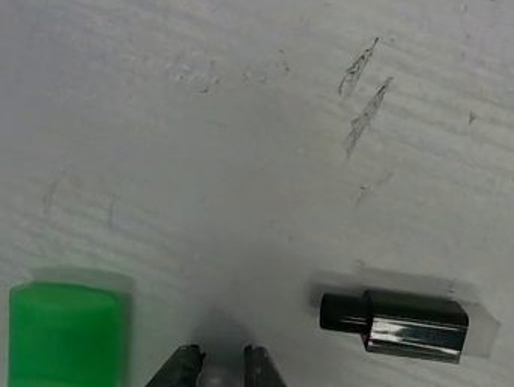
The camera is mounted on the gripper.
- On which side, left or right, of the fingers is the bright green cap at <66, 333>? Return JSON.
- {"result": "left"}
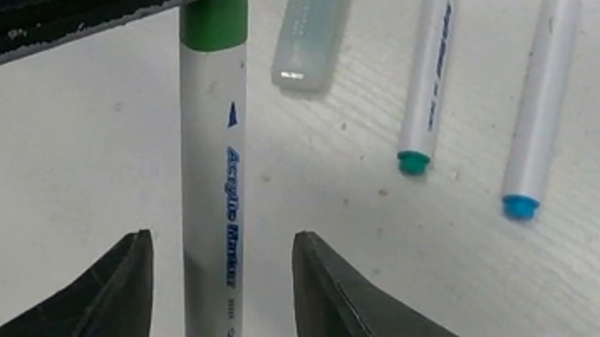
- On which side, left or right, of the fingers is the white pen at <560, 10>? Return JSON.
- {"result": "right"}
